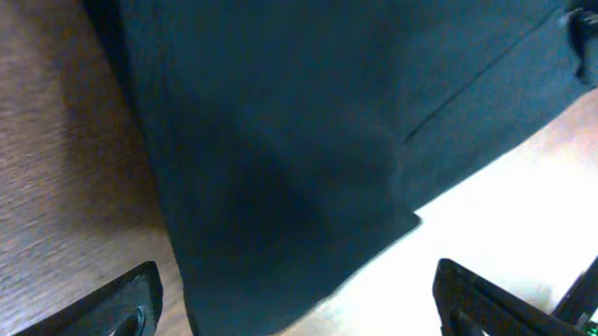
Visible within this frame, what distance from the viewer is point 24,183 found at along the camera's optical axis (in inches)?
3.45

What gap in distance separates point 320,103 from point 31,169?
3.99 inches

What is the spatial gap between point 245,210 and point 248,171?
0.015 metres

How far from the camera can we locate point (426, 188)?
183 mm

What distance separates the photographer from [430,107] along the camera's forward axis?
174mm

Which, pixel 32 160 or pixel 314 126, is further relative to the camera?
pixel 314 126

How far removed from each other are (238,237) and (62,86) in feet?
0.236

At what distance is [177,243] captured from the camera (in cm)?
10.4

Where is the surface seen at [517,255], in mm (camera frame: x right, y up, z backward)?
(214, -86, -294)

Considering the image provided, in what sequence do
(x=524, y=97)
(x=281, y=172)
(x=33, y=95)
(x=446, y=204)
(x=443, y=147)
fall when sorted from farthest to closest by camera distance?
(x=524, y=97) > (x=446, y=204) > (x=443, y=147) > (x=281, y=172) > (x=33, y=95)

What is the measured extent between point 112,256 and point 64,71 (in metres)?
0.061

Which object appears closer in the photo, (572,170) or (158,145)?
(158,145)

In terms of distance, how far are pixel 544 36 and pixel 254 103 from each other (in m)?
0.240

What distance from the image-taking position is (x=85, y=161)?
94 millimetres

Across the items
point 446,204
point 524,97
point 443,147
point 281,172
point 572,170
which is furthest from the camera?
point 572,170

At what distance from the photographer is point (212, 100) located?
0.349 ft

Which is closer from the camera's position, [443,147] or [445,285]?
[445,285]

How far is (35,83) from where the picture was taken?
85mm

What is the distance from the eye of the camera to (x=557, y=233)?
0.339 m

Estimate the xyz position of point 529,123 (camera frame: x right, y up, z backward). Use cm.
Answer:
(18.5, 3.6, -24.2)

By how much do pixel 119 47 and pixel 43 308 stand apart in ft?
0.283

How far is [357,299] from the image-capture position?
17.8cm

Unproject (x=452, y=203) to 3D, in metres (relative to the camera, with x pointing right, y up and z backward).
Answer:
(0.107, -0.025, -0.212)
